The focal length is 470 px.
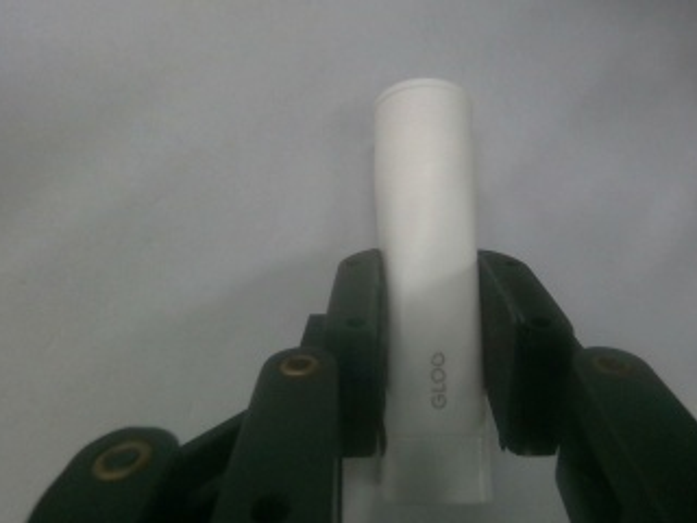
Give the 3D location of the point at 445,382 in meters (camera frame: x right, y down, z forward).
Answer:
(0.016, 0.020, 0.079)

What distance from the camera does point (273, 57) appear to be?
134mm

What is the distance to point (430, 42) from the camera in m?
0.144

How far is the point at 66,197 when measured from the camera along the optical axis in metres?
0.113

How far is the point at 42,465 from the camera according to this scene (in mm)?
96

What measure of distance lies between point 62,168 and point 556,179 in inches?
5.09

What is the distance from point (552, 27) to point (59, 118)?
15.0cm

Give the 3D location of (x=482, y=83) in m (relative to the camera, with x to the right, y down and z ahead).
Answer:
(0.041, -0.054, 0.142)

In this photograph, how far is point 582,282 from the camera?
4.94 inches

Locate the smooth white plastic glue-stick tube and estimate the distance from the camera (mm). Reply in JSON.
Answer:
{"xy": [423, 242], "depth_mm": 84}

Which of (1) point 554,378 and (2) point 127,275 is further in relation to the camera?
(2) point 127,275

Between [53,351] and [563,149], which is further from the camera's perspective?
[563,149]

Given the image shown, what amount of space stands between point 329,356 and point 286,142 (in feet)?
0.239

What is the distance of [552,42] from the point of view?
152 mm

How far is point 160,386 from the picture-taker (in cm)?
10.3

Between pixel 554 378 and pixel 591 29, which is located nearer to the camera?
pixel 554 378

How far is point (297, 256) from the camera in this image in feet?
0.381
